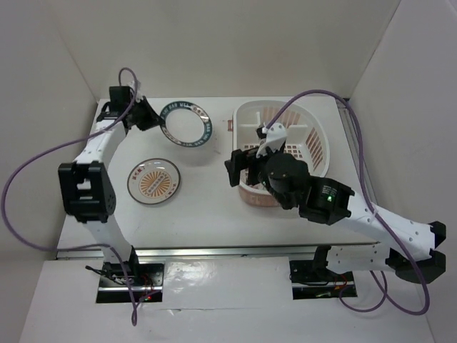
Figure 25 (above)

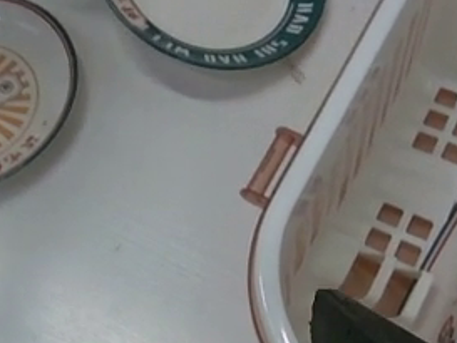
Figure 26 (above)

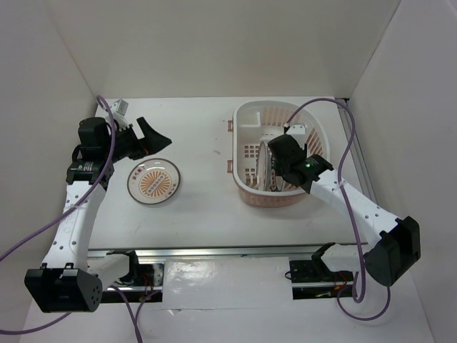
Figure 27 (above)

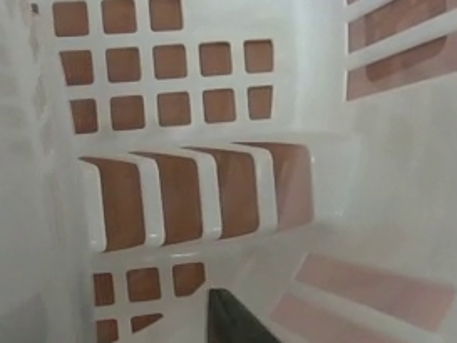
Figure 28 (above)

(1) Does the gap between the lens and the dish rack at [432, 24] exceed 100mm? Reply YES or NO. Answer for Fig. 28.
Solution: YES
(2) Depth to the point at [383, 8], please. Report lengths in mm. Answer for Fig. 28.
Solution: 279
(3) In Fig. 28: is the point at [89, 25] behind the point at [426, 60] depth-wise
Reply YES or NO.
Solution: YES
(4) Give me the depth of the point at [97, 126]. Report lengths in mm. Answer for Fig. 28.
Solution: 295
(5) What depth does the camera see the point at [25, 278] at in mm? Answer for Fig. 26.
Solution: 481
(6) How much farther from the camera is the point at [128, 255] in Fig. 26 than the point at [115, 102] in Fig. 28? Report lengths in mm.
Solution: 191
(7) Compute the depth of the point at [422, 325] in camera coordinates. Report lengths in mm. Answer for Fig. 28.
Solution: 207
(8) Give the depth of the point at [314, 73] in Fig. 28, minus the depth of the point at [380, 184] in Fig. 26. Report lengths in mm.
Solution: -181
